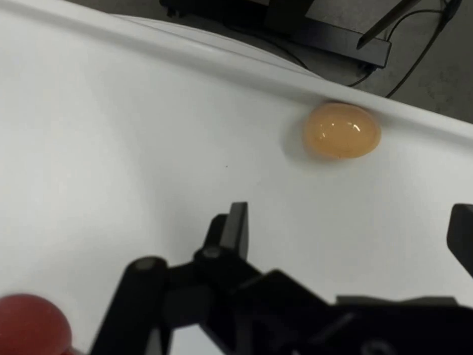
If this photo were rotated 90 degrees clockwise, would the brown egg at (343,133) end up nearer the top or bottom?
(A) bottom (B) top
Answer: A
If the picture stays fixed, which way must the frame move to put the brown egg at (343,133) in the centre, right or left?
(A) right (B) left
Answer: A
